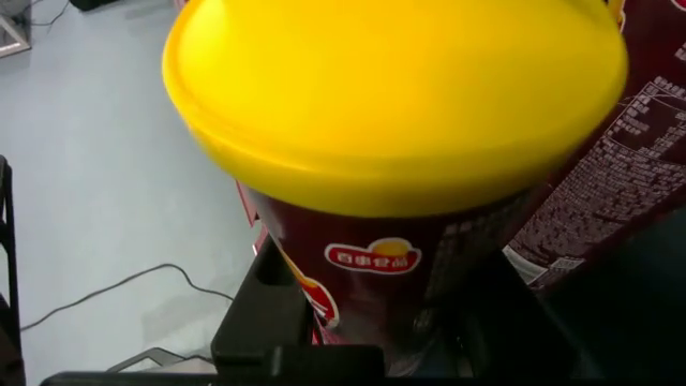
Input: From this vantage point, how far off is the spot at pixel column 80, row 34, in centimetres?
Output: 194.1 centimetres from the camera.
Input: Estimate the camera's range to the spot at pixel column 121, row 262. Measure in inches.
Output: Around 47.6 inches.
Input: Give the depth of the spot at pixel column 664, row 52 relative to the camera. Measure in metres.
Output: About 0.093 metres from the camera.
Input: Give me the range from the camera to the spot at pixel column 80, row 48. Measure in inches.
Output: I'd say 73.5 inches.
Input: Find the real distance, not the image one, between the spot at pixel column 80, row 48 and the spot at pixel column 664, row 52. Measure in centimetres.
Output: 243.0 centimetres
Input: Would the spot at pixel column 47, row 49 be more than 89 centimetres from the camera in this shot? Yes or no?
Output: yes
